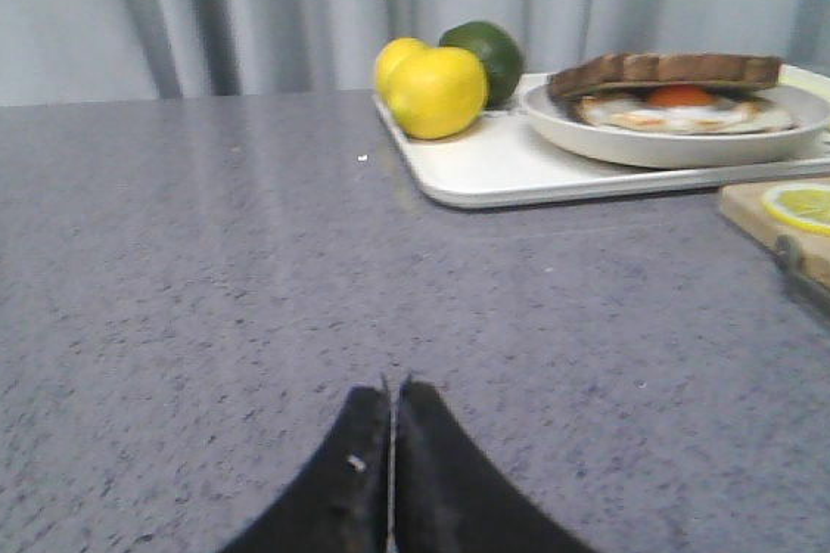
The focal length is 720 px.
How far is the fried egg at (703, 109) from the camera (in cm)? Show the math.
Physical span ≈ 13.9 cm
Edges: (574, 109), (785, 109)
Span in the image = 785 − 574 = 211 px
Distance = focal length × physical span ÷ span in the image = 720 × 13.9 ÷ 211 = 47.4 cm
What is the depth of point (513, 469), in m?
0.230
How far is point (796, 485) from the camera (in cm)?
22.0
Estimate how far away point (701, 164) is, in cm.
42.7
